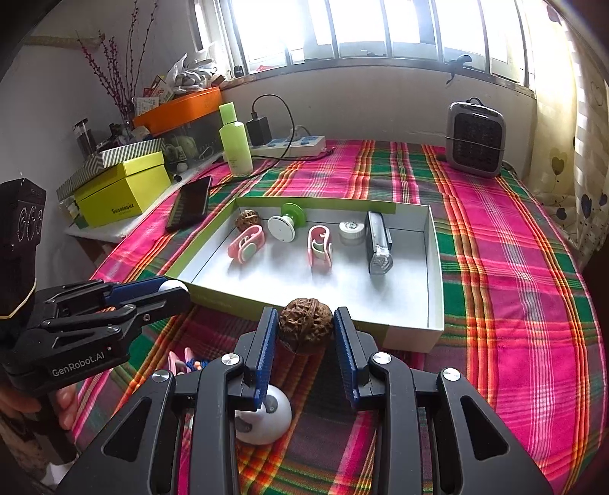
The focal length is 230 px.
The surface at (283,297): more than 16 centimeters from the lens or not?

Yes.

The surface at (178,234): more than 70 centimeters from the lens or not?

No.

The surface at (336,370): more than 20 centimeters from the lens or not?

No.

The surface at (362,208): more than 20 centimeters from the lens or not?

Yes.

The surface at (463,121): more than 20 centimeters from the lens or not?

Yes.

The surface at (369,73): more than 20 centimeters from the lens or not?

Yes.

